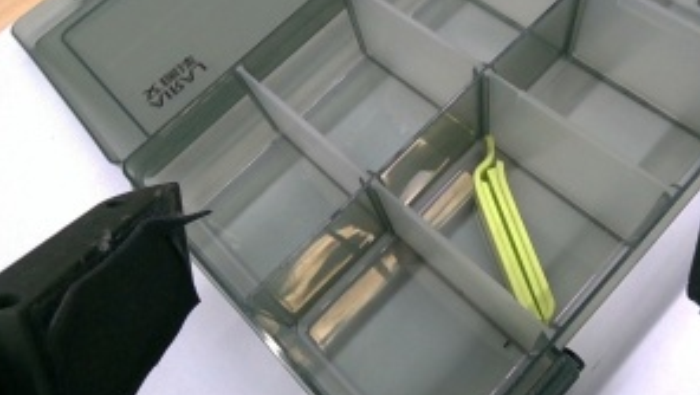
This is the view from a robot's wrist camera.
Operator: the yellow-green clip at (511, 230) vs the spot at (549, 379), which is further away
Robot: yellow-green clip at (511, 230)
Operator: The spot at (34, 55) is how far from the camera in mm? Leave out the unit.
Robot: 259
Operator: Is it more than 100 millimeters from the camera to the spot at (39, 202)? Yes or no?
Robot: yes
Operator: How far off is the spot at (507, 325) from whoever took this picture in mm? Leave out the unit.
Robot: 150
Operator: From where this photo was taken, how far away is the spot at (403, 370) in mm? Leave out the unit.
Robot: 162
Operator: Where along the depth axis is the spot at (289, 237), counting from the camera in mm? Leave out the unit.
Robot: 190
